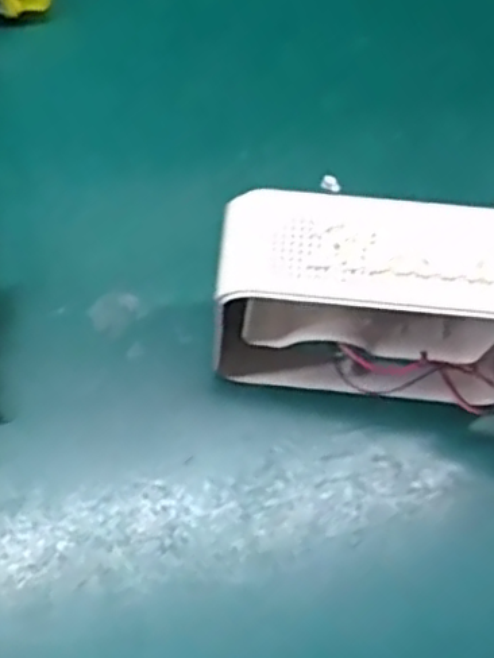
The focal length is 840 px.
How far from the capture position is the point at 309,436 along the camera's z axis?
362mm

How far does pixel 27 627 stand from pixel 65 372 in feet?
0.364

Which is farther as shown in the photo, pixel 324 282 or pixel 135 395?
pixel 135 395

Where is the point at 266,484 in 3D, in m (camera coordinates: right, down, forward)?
(0.008, 0.068, 0.357)

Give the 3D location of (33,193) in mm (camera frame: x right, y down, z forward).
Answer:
(-102, -64, 399)

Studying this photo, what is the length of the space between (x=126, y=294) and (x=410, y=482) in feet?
0.497

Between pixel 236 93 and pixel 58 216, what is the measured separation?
0.363ft

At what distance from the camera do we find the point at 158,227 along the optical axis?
0.392 meters

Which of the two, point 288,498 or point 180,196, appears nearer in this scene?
point 288,498

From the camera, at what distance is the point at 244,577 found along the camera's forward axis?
1.148 feet

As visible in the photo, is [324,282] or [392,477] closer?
[324,282]

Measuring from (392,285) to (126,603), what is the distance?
6.74 inches

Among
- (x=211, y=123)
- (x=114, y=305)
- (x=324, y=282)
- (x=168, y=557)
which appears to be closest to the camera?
(x=324, y=282)

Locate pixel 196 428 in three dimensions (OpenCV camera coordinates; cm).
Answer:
(-2.3, 4.4, 36.4)

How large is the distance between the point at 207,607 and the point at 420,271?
0.543ft

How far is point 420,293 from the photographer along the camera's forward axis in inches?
11.22

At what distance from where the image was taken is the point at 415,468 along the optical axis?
365mm

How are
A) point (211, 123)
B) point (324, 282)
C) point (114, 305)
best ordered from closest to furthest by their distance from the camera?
point (324, 282) → point (114, 305) → point (211, 123)

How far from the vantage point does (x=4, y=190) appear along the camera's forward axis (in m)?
0.398

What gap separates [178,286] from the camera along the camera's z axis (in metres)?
0.381

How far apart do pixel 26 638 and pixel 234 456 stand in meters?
0.116

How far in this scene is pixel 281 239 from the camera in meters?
0.291

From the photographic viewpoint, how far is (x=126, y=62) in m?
0.443
